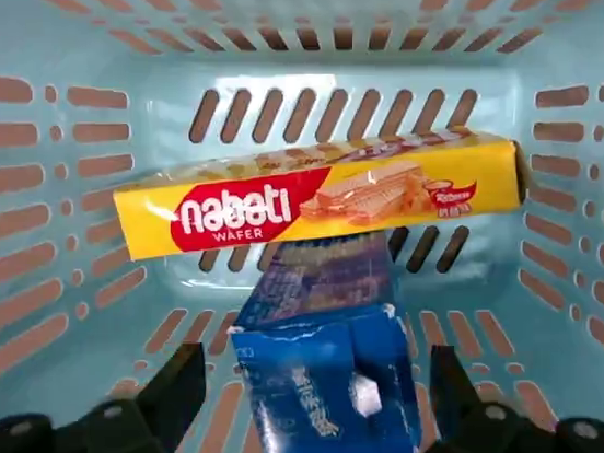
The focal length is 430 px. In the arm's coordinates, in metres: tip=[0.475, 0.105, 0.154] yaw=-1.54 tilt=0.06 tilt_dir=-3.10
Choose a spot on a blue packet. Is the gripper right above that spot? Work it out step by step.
Blue packet: at (329, 397)
Spot straight below the gripper: (319, 354)
Error right in the picture ≈ 0.004 m
Error up in the picture ≈ -0.003 m
Picture right, in the arm's axes = (cos(yaw), sin(yaw)) = (cos(-1.54), sin(-1.54)) = (0.031, -1.000)
Picture up, in the arm's axes = (-sin(yaw), cos(yaw)) = (1.000, 0.031)
Move = error right · picture right + error up · picture up = 0.004 · (0.031, -1.000) + (-0.003) · (1.000, 0.031) = (-0.003, -0.004) m
Target = tip + move = (0.475, 0.105) + (-0.003, -0.004) = (0.472, 0.101) m
Distance to move = √((-0.003)² + (-0.004)²) = 0.005 m
Lined up (within 0.02 m)? 0.005 < 0.02, so yes
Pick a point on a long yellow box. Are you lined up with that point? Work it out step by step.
Long yellow box: at (318, 199)
Spot straight below the gripper: (319, 354)
Error right in the picture ≈ -0.003 m
Error up in the picture ≈ 0.049 m
Picture right, in the arm's axes = (cos(yaw), sin(yaw)) = (cos(-1.54), sin(-1.54)) = (0.031, -1.000)
Picture up, in the arm's axes = (-sin(yaw), cos(yaw)) = (1.000, 0.031)
Move = error right · picture right + error up · picture up = -0.003 · (0.031, -1.000) + 0.049 · (1.000, 0.031) = (0.049, 0.005) m
Target = tip + move = (0.475, 0.105) + (0.049, 0.005) = (0.524, 0.110) m
Distance to move = √(0.049² + 0.005²) = 0.049 m
Lined up (within 0.02 m)? 0.049 ≥ 0.02, so no
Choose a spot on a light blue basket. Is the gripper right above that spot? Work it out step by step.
Light blue basket: at (603, 113)
Spot straight below the gripper: (319, 354)
Error right in the picture ≈ 0.134 m
Error up in the picture ≈ 0.090 m
Picture right, in the arm's axes = (cos(yaw), sin(yaw)) = (cos(-1.54), sin(-1.54)) = (0.031, -1.000)
Picture up, in the arm's axes = (-sin(yaw), cos(yaw)) = (1.000, 0.031)
Move = error right · picture right + error up · picture up = 0.134 · (0.031, -1.000) + 0.090 · (1.000, 0.031) = (0.094, -0.131) m
Target = tip + move = (0.475, 0.105) + (0.094, -0.131) = (0.569, -0.026) m
Distance to move = √(0.094² + (-0.131)²) = 0.161 m
Lined up (within 0.02 m)? 0.161 ≥ 0.02, so no
